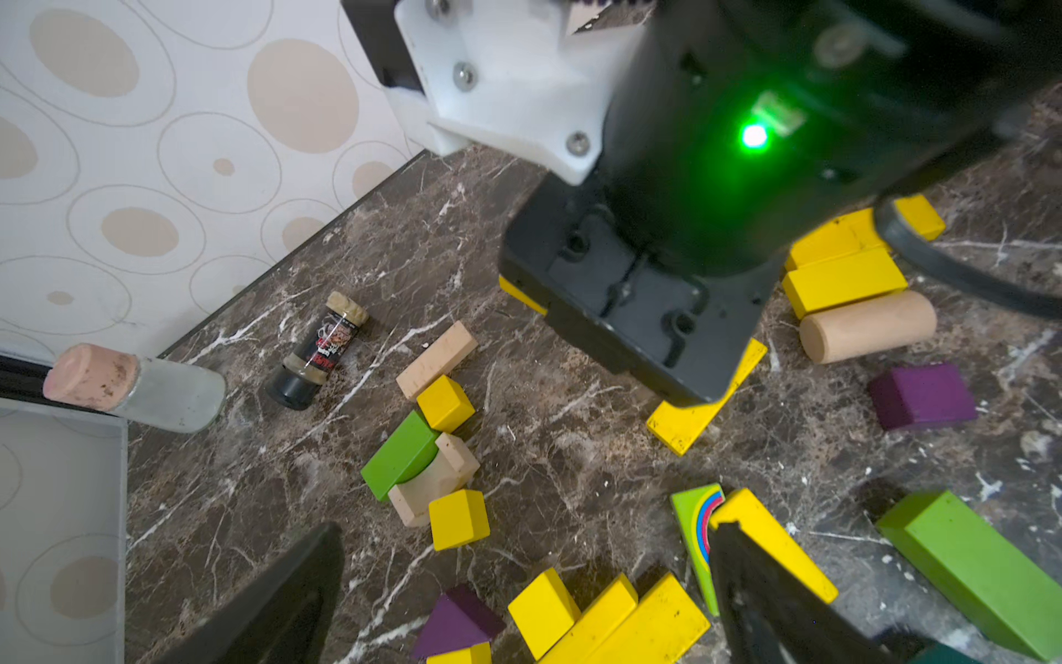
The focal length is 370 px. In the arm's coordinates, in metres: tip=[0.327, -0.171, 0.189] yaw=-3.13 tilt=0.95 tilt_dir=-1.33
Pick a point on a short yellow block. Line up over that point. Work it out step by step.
Short yellow block: pixel (743, 508)
Spot straight below the gripper: (609, 526)
Error right in the picture: about 0.079 m
Error up in the picture: about 0.009 m
Picture right, in the arm's axes = (cos(yaw), sin(yaw)) = (cos(-3.13), sin(-3.13)) = (-1.000, -0.012)
Picture up, in the arm's axes = (-sin(yaw), cos(yaw)) = (0.012, -1.000)
Move = error right * picture right + error up * picture up = 0.079 * (-1.000, -0.012) + 0.009 * (0.012, -1.000) = (-0.079, -0.010) m
Goal = tip + move = (0.327, -0.171) + (-0.079, -0.010) = (0.248, -0.181) m
Distance to move = sqrt((-0.079)^2 + (-0.010)^2) = 0.080 m
Already lined up (within 0.02 m)? 0.080 >= 0.02, so no
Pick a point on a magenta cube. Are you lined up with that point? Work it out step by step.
Magenta cube: pixel (923, 397)
Spot straight below the gripper: (609, 526)
Error right in the picture: about 0.179 m
Error up in the picture: about 0.060 m
Picture right, in the arm's axes = (cos(yaw), sin(yaw)) = (cos(-3.13), sin(-3.13)) = (-1.000, -0.012)
Picture up, in the arm's axes = (-sin(yaw), cos(yaw)) = (0.012, -1.000)
Move = error right * picture right + error up * picture up = 0.179 * (-1.000, -0.012) + 0.060 * (0.012, -1.000) = (-0.178, -0.062) m
Goal = tip + move = (0.327, -0.171) + (-0.178, -0.062) = (0.149, -0.233) m
Distance to move = sqrt((-0.178)^2 + (-0.062)^2) = 0.188 m
Lined up (within 0.02 m)? 0.188 >= 0.02, so no
